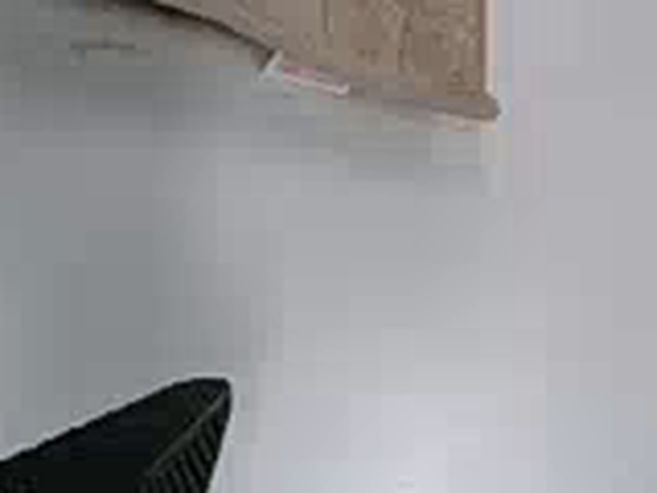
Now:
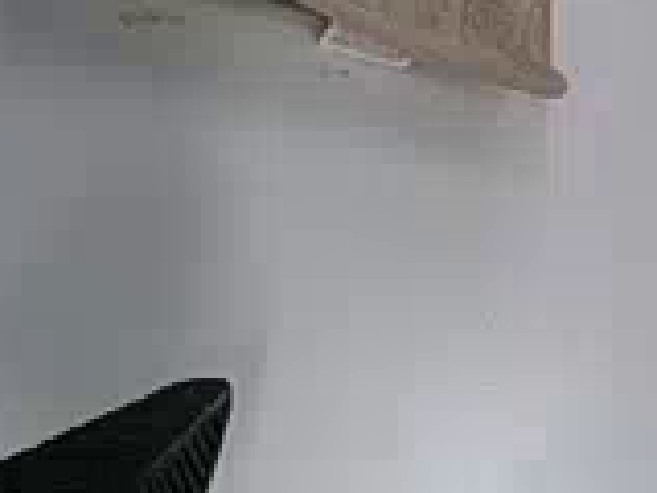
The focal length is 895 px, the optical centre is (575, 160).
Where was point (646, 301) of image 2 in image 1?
[577, 311]
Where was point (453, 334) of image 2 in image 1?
[392, 344]
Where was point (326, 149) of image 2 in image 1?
[270, 171]
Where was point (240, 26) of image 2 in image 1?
[188, 56]
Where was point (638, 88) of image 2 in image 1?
[570, 110]
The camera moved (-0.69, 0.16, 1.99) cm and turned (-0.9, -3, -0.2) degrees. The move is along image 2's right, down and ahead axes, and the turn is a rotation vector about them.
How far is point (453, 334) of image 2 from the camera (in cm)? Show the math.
In image 1: (392, 344)
Lens distortion: small
Corrected for the turn = (392, 344) rotated by (0.9, 3, 0.2) degrees = (440, 327)
Parallax in x = 440 − 453 = -13 px
Pixels from centre = 440 − 575 = -135 px
Depth = (focal length × move right − pixels from centre × move ahead) / parallax = (895 × (-0.69) − (-135) × 1.99) / (-13) = (-617.55 − (-268.65)) / (-13) = -348.9 / (-13) = 26.8 cm
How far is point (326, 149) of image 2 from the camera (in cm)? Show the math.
In image 1: (270, 171)
Lens distortion: small
Corrected for the turn = (270, 171) rotated by (0.9, 3, 0.2) degrees = (321, 156)
Parallax in y = 156 − 149 = 7 px, too small to triangulate
Estimated depth ≈ 24.8 cm
